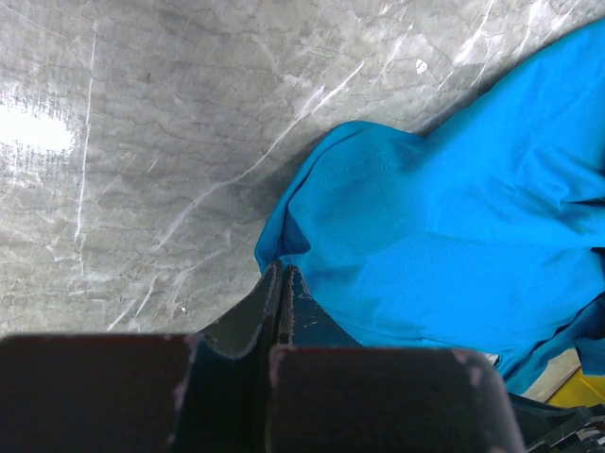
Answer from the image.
Let me know the depth of pixel (27,327). ~6.9in
Distance from pixel (578,56) to pixel (27,327)? ~13.0in
Depth reading at pixel (485,157)? ~8.9in
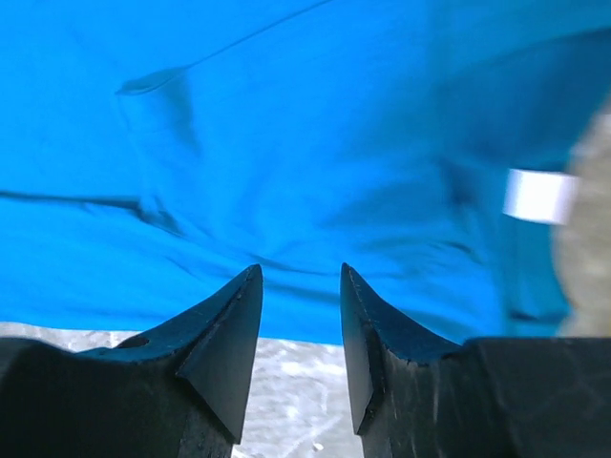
Let me know the depth of pixel (343,83). ~7.2in
Distance from pixel (450,307) to pixel (343,83)? ~5.9in
Depth reading at pixel (287,38)? ~7.0in
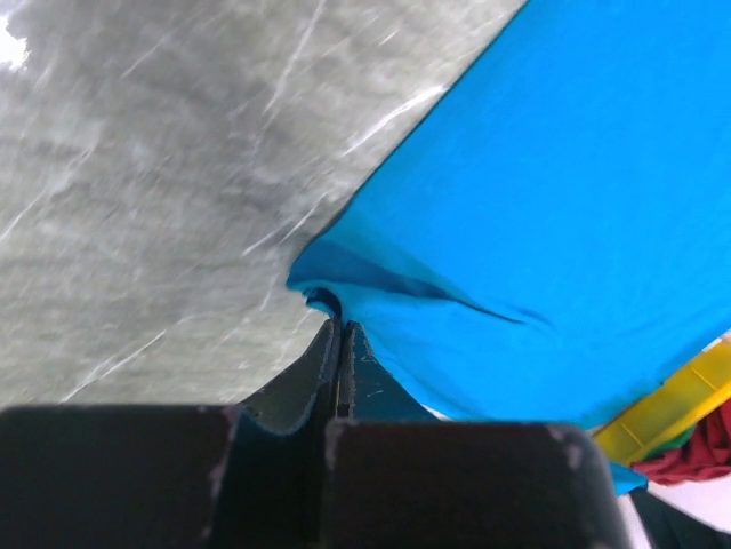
Let me know the depth of pixel (529,240). ~10.2in
Distance from pixel (393,156) to pixel (529,240)? ~4.7in
Depth reading at pixel (393,156)? ~7.0in
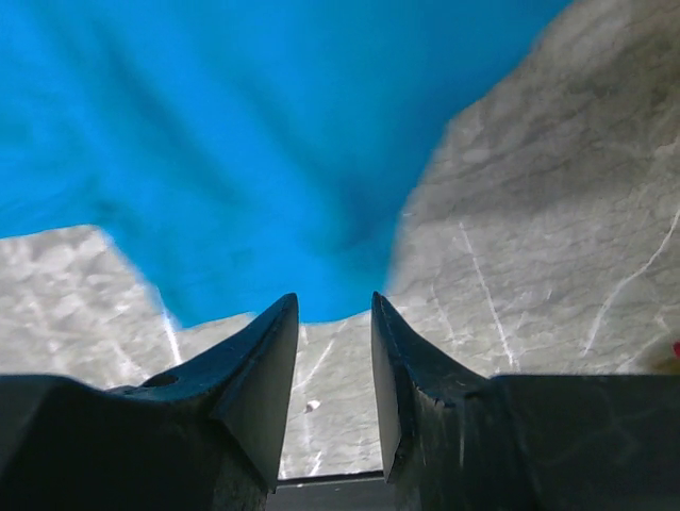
Let me know the depth of pixel (191,158). ~6.8in
Distance from pixel (450,480) to pixel (191,158)? ~6.2in
Depth reading at pixel (386,202)? ~6.8in
